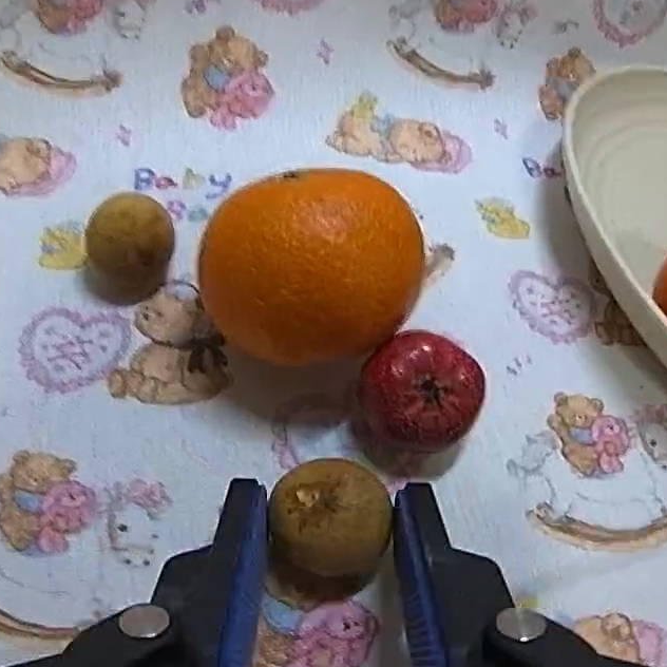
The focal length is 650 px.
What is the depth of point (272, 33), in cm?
19.5
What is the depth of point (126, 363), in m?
0.150
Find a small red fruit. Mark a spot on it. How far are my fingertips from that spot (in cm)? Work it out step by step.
Where the fingertips would meet: at (321, 501), depth ≈ 13.1 cm
Small red fruit: at (422, 383), depth ≈ 13.3 cm
Ahead = object depth − fingertip depth = 13.3 − 13.1 = 0.2 cm
Right of the fingertips ≈ 2.1 cm
Down from the fingertips ≈ -2.4 cm
Total distance = √(ahead² + right² + down²) = √(0.2² + 2.1² + (-2.4)²) = 3.2 cm
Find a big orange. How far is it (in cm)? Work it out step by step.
Position in the image: (311, 264)
Edges: (198, 283), (423, 247)
Apparent span = √((423 − 198)² + (283 − 247)²) = 228 px
Real span ≈ 4.8 cm
Depth = focal length × real span / apparent span = 650 × 4.8 / 228 = 13.7 cm
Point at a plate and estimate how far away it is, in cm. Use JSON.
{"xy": [651, 135], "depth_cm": 22.2}
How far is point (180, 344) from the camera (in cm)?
15.5
